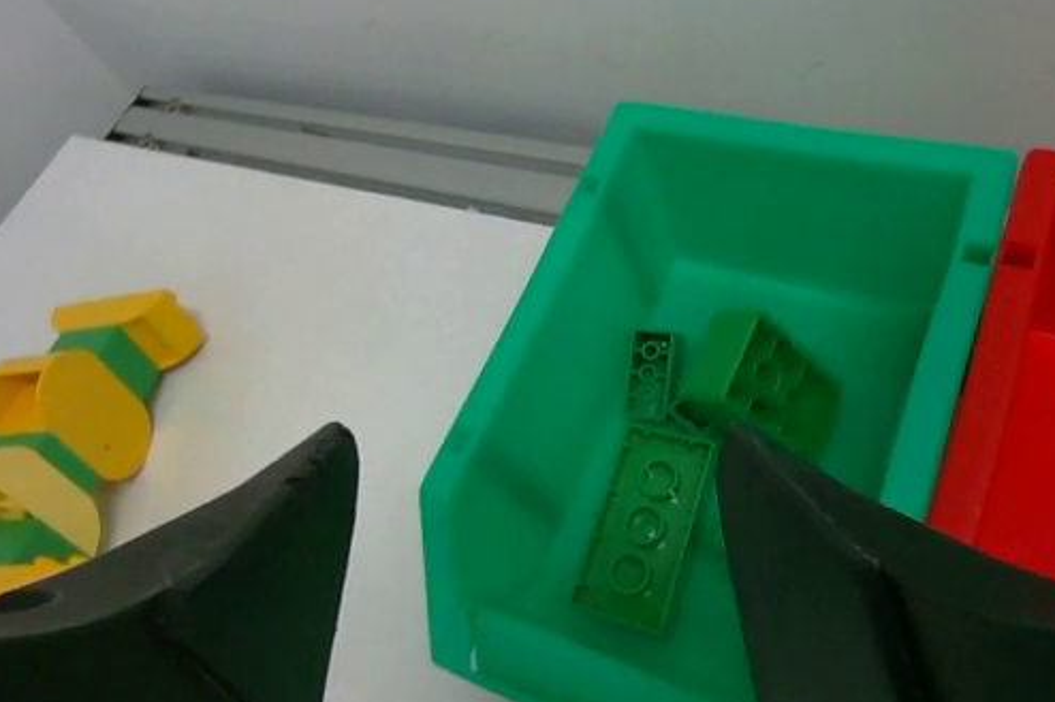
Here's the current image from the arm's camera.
In top-left-origin pixel coordinates, is the y of the yellow lego seen at column 161, row 327 minus the y of the green lego seen at column 663, row 468 negative or positive?
=> Negative.
Pushing it toward the image centre, which direction does the yellow lego seen at column 161, row 327 go: right or left?
=> Right.
Tap the yellow lego seen at column 161, row 327 on its right side, camera view. Does the yellow lego seen at column 161, row 327 end up closer or farther, relative to the green lego seen at column 663, row 468?
=> Farther.
